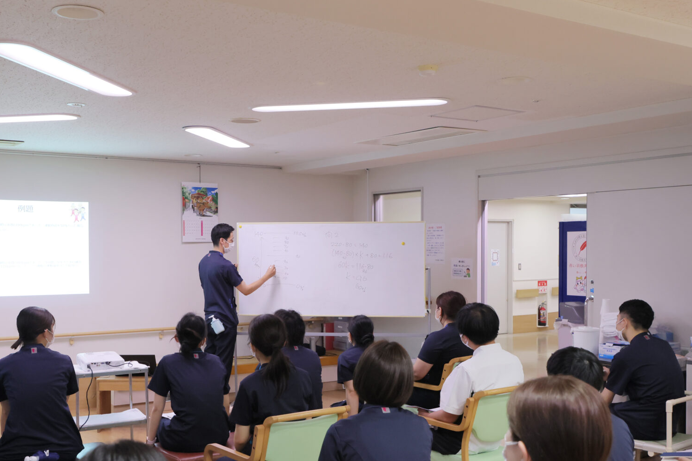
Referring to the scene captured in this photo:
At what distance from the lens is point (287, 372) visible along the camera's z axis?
3.27 metres

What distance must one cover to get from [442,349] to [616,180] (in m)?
2.57

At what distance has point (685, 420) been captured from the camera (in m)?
4.89

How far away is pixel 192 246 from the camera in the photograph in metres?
7.86

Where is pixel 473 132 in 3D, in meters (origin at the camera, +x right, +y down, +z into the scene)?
(1.07, -0.82, 6.28)

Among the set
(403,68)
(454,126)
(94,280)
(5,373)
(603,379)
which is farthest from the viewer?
(94,280)

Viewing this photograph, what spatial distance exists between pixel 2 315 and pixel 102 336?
3.28 ft

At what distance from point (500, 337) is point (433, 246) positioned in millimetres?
3585

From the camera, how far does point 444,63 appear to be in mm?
3844

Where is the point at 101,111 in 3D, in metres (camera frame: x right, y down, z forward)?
(-1.67, -0.81, 4.91)

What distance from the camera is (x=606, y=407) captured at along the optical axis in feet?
4.67

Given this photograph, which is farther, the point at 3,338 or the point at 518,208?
the point at 518,208

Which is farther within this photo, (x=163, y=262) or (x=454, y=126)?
(x=163, y=262)

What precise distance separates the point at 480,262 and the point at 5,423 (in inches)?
196

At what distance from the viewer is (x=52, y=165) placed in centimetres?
705

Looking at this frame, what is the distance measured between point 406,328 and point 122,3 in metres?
5.81

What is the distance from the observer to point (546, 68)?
4032 mm

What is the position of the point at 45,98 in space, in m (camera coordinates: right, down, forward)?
(-1.86, -0.82, 4.45)

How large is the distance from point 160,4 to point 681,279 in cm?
460

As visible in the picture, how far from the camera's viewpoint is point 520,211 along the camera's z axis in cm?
1100

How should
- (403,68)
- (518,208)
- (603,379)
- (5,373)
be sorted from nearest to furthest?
(603,379), (5,373), (403,68), (518,208)

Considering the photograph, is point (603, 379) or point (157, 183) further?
point (157, 183)

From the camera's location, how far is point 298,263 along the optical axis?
6.92m
